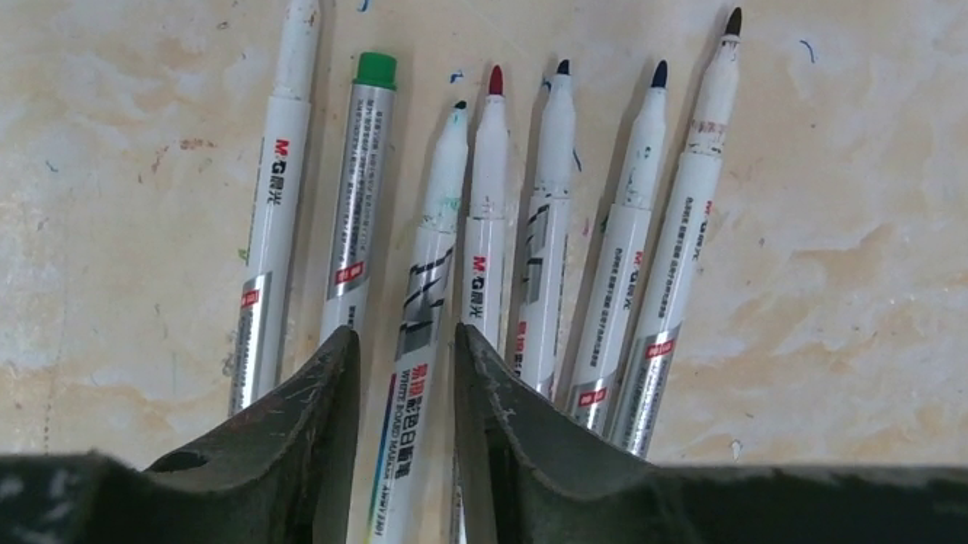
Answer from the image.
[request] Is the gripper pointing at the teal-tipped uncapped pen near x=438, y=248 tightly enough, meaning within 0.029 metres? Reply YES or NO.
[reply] YES
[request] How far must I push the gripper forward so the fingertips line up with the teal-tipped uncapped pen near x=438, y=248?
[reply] about 0.8 inches
